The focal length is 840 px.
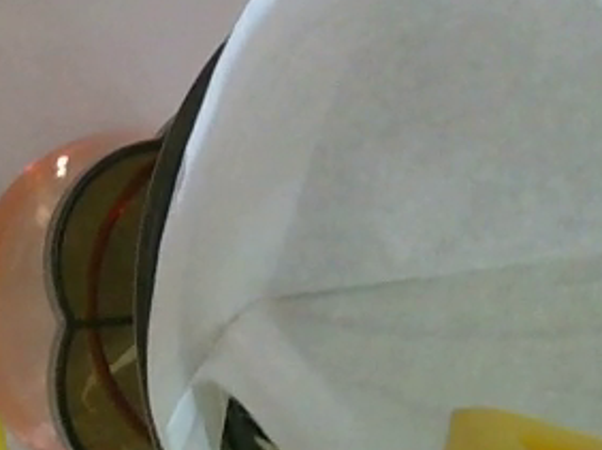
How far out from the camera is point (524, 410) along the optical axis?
0.517 feet

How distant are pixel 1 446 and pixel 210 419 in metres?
0.026

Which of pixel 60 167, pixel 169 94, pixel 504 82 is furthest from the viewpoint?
pixel 169 94

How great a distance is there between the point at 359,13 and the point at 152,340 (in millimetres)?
56

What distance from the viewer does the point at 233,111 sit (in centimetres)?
10.3

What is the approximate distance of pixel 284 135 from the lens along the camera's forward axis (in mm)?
136

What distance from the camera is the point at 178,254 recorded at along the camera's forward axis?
96 millimetres

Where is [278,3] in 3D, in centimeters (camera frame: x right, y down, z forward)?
(-0.3, -2.7, 10.0)

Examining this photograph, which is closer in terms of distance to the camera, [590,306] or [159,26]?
[590,306]

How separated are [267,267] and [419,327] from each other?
0.102 ft

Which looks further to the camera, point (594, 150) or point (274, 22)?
point (594, 150)

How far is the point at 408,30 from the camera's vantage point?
12.6 centimetres

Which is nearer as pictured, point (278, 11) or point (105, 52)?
point (278, 11)

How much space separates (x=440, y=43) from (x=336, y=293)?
59mm

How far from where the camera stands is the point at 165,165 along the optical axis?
0.099 meters

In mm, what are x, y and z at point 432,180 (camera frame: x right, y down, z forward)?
(23, -8, 152)

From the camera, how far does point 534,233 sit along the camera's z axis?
15.5 cm

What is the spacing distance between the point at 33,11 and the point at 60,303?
0.133 m

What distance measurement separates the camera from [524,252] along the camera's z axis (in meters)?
0.157

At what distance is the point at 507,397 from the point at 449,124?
2.04 inches

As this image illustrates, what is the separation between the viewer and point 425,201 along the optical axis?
0.155m

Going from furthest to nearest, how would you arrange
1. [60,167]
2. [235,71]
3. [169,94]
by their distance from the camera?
1. [169,94]
2. [60,167]
3. [235,71]

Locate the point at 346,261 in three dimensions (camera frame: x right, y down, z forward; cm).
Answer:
(0.9, 0.7, 16.6)
